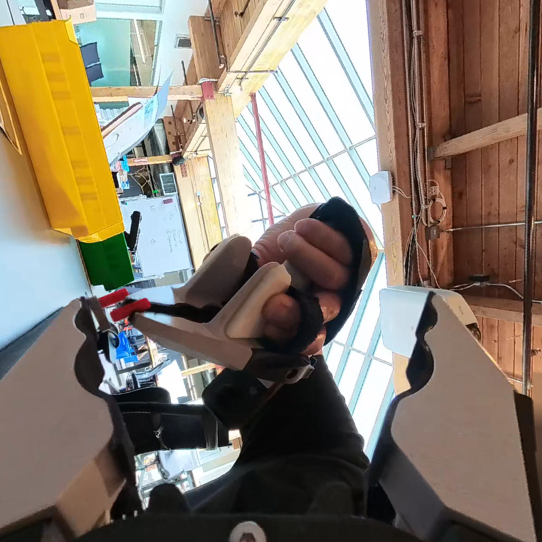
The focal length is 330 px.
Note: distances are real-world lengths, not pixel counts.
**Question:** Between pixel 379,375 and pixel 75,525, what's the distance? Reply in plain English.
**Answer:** approx 536 centimetres

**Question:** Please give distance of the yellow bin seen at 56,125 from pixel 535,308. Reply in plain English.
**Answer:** Around 286 centimetres.

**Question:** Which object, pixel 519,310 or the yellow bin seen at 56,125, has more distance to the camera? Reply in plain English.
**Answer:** Pixel 519,310 is further.

